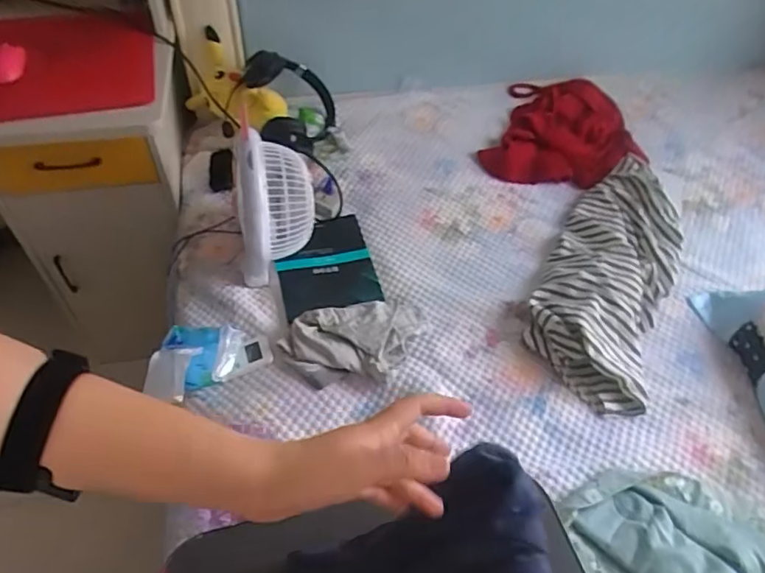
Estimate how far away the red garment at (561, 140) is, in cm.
138.3
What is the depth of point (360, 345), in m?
0.996
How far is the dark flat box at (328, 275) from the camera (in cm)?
115.9
